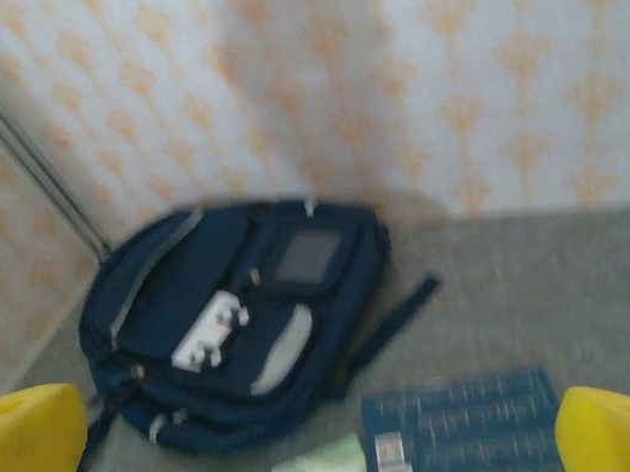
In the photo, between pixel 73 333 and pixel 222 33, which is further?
pixel 73 333

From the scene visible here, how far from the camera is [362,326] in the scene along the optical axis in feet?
1.908

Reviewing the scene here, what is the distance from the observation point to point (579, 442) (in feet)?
0.282

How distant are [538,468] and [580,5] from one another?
43.4 centimetres

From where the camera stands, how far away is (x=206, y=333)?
1.941 ft

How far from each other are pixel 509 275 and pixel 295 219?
0.293 meters

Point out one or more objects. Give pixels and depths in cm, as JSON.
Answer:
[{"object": "bag", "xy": [219, 308], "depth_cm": 61.2}]

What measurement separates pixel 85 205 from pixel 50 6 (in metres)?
0.383

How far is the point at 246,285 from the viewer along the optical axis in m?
0.619

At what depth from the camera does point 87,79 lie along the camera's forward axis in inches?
27.08

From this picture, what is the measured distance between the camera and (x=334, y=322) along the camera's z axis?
20.39 inches

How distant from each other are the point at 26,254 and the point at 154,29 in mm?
478

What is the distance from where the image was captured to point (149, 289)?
0.665 meters

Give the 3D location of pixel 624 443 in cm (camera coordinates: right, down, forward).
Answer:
(4.9, 3.3, 7.4)

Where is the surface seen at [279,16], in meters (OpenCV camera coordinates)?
(-0.042, -0.256, 0.546)

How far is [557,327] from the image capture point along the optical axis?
0.501 metres

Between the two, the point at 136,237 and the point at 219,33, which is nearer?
the point at 219,33

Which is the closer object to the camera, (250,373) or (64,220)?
(250,373)
